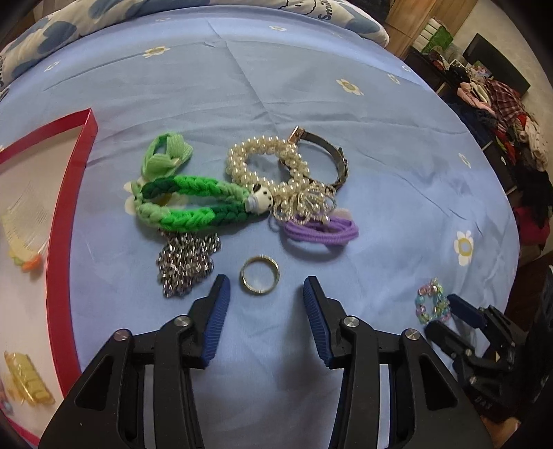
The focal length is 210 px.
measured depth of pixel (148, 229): 121 mm
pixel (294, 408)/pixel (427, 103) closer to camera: Pixel (294, 408)
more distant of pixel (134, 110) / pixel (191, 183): Pixel (134, 110)
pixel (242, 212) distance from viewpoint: 128 mm
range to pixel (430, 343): 122 mm
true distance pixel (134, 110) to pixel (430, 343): 355 mm
